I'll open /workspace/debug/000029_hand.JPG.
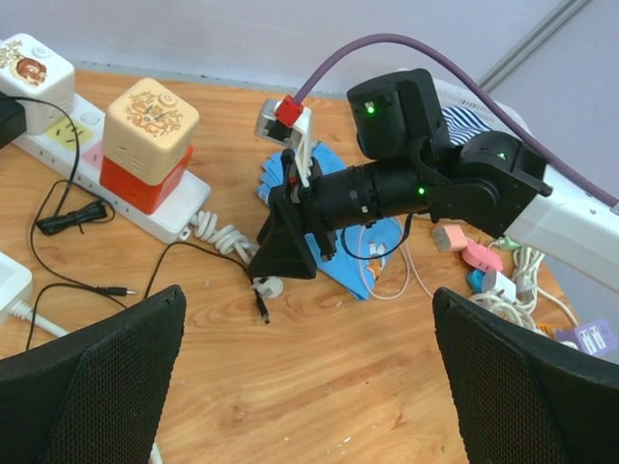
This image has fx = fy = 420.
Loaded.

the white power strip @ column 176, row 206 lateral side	left
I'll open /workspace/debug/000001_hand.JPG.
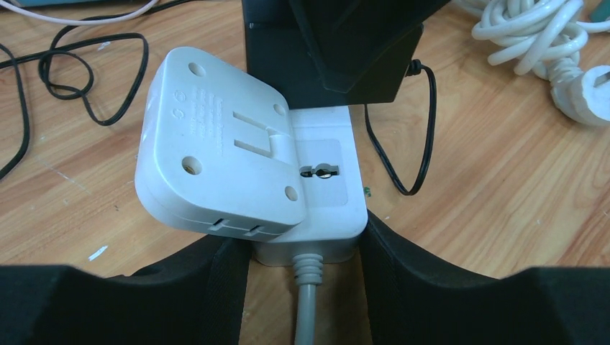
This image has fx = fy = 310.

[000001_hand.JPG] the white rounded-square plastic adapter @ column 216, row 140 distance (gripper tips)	0.066 metres
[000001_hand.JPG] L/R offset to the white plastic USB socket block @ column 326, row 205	0.007 metres right
